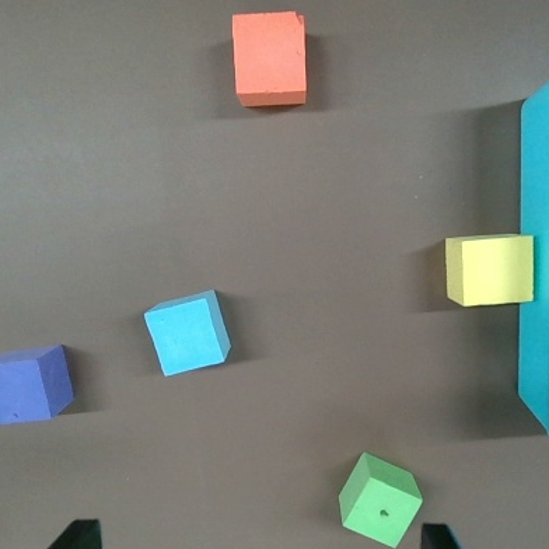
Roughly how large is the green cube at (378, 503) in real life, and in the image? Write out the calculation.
Actual size ≈ 8.1 cm
Opposite edges: (362, 535), (397, 466)
Size in the image = √((397 − 362)² + (535 − 466)²) = 77 px
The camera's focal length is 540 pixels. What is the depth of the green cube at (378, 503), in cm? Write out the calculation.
Distance = focal length × actual size / size in the image = 540 × 8.1 / 77 = 56.8 cm
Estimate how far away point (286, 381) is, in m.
0.570
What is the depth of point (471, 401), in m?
0.575
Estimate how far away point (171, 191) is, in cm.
52.7
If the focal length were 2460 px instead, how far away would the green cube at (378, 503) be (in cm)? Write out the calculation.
Distance = focal length × actual size / size in the image = 2460 × 8.1 / 77 = 258.8 cm
